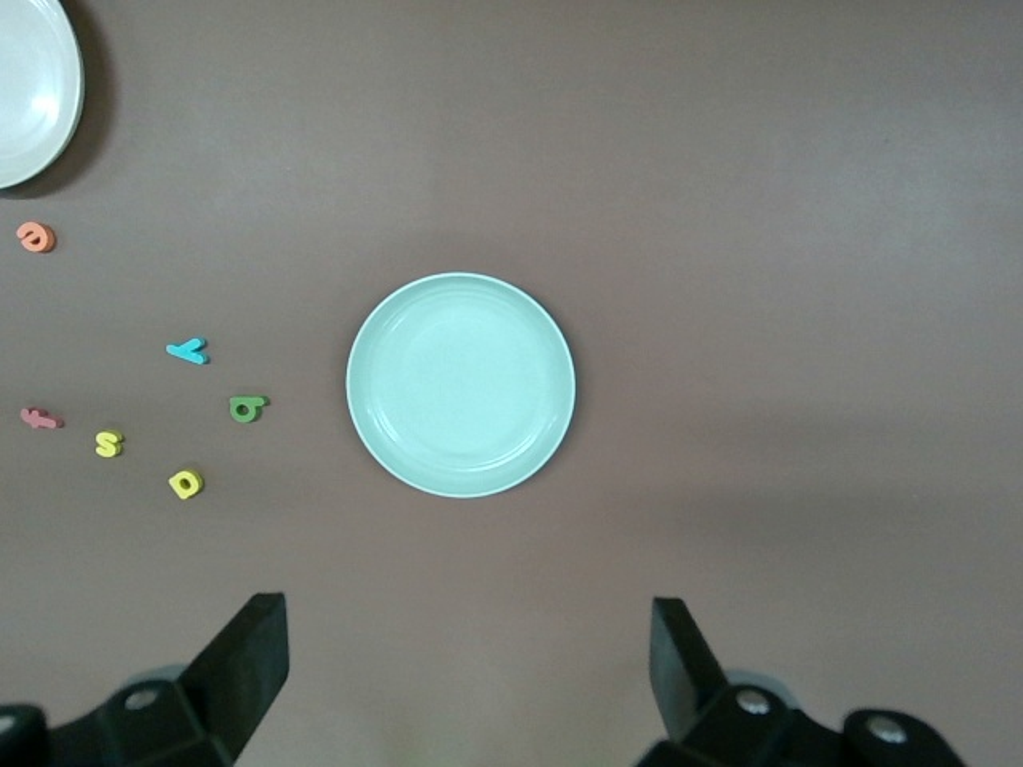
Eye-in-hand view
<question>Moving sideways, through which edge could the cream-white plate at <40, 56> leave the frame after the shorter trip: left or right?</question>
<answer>left</answer>
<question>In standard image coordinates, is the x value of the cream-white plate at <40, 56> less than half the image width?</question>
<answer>yes</answer>
